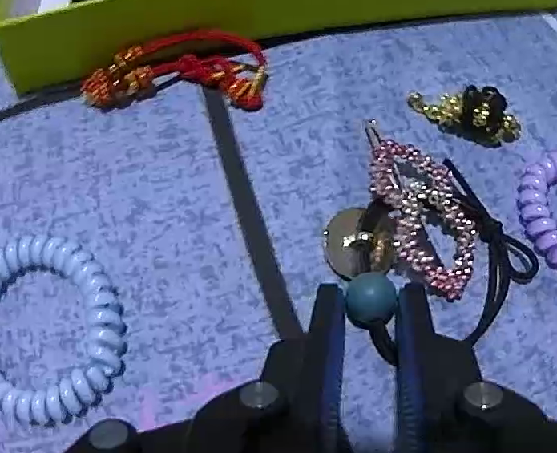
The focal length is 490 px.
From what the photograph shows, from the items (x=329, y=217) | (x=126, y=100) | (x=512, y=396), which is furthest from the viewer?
(x=126, y=100)

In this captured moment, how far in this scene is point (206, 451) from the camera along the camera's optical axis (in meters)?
0.07

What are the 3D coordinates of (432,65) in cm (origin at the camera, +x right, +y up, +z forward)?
(5.7, 6.0, 17.1)

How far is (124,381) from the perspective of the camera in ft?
0.39

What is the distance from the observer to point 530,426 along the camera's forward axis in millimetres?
64

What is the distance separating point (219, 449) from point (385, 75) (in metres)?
0.14

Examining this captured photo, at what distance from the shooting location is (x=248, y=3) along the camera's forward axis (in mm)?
159

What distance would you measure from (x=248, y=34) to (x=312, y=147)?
5.4 centimetres

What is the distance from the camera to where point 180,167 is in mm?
151

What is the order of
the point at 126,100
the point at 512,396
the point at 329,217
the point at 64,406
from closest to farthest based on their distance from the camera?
the point at 512,396, the point at 64,406, the point at 329,217, the point at 126,100

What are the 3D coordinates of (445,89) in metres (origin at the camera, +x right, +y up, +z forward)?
(0.059, 0.049, 0.165)

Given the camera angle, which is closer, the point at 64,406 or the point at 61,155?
the point at 64,406

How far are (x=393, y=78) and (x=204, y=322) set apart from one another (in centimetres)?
10.6

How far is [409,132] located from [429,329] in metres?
0.08

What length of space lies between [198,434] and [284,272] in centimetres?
6.7

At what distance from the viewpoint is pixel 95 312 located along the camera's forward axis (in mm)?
122

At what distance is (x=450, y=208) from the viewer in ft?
0.44

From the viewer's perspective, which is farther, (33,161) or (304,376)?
(33,161)

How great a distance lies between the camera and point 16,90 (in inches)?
6.62

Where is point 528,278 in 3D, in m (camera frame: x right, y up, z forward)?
(0.071, -0.016, 0.128)

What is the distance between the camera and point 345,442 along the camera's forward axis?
109mm

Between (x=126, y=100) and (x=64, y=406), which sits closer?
(x=64, y=406)
